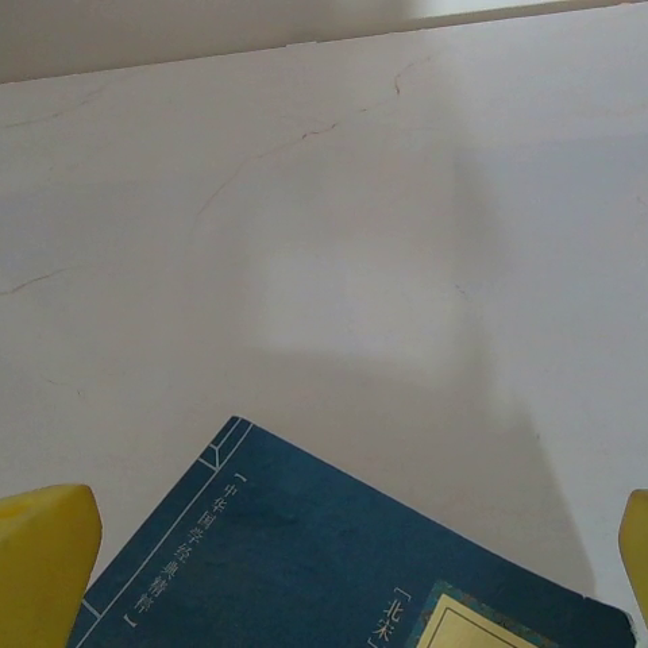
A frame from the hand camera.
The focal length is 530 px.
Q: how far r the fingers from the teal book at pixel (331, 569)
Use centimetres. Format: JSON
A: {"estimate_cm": 5.7}
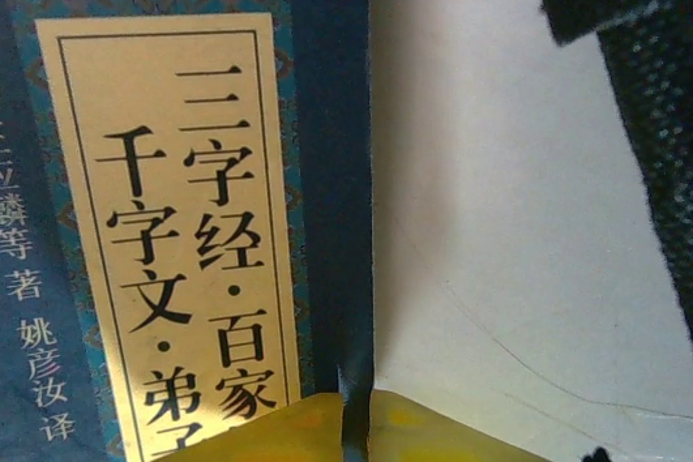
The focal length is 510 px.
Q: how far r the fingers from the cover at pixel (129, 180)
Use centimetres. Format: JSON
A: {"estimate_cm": 5.7}
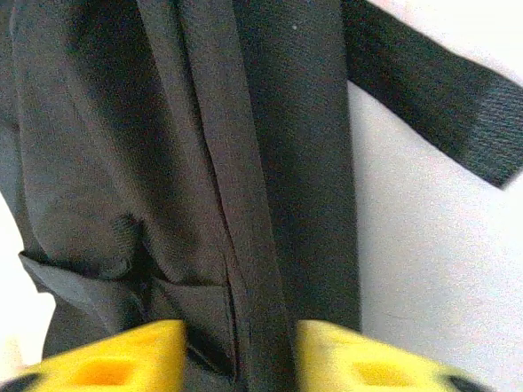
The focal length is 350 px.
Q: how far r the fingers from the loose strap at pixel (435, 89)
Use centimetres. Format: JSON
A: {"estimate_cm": 10.5}
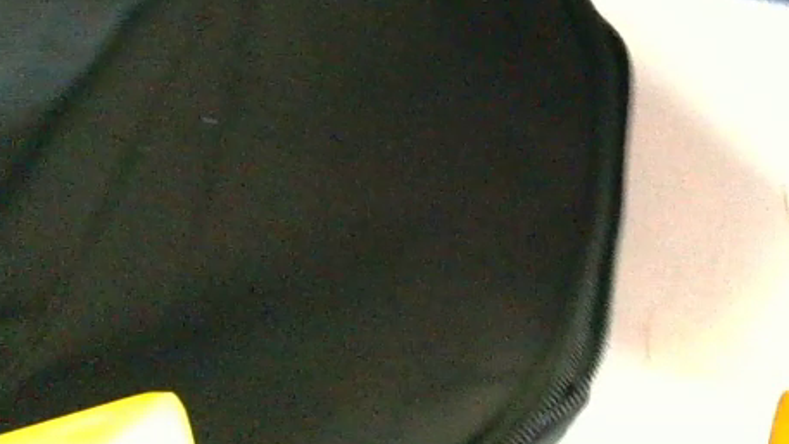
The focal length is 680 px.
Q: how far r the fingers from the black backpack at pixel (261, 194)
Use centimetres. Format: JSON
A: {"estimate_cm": 16.7}
